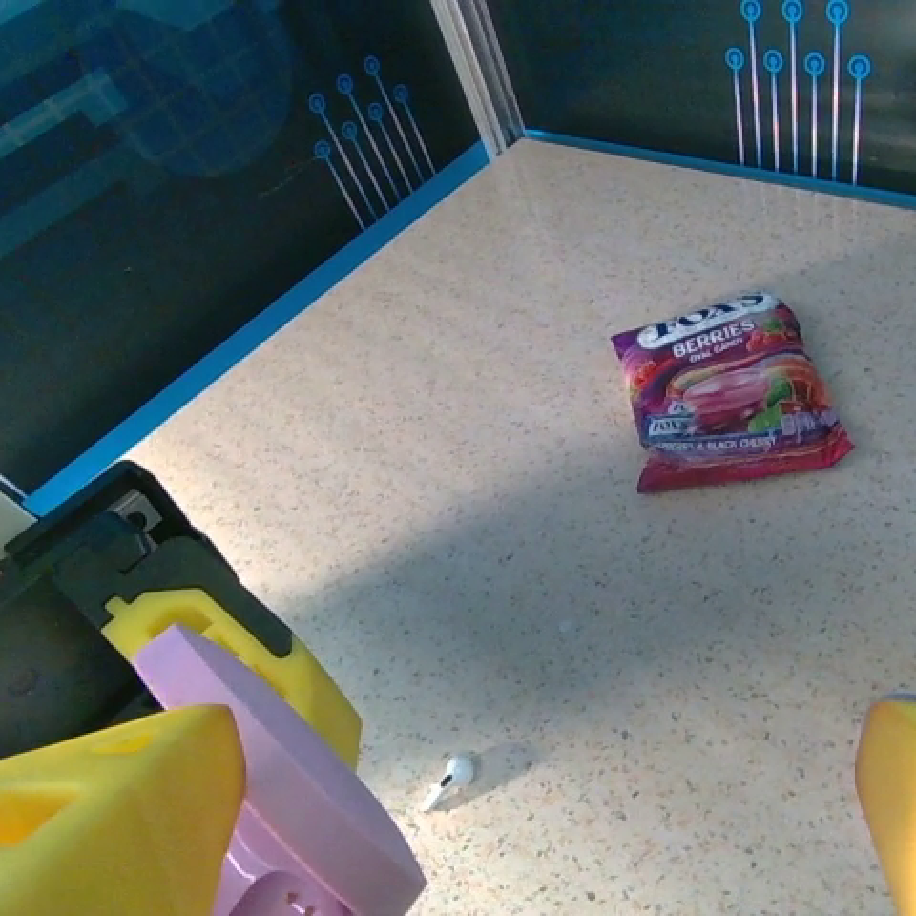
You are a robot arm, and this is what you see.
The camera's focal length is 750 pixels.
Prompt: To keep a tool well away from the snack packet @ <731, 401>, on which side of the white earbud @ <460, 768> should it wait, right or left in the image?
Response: left

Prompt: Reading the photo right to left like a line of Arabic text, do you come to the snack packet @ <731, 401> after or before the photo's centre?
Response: before

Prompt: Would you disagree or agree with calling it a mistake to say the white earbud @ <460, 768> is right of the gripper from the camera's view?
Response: agree

